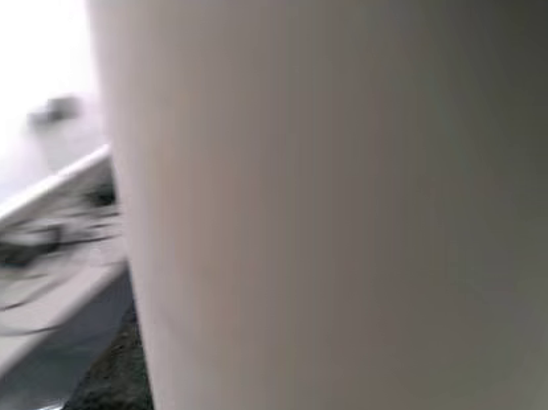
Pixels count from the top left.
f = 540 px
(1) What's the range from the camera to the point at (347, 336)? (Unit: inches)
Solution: 2.1 inches
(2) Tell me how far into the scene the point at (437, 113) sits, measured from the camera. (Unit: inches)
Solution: 1.7 inches
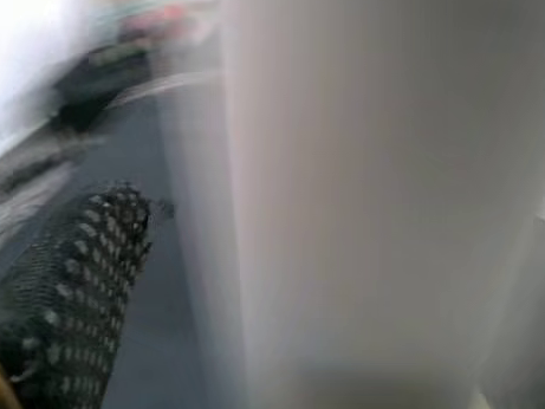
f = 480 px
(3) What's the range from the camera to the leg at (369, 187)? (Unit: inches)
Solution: 2.4 inches
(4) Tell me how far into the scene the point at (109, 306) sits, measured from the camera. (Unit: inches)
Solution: 2.8 inches
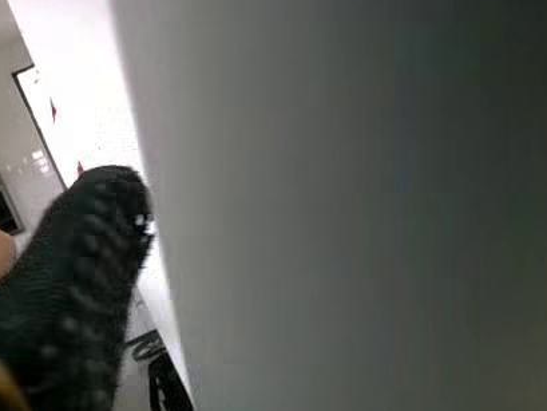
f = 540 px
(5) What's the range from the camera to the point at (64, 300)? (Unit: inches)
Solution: 2.6 inches
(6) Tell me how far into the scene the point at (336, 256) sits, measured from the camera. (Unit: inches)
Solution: 1.9 inches
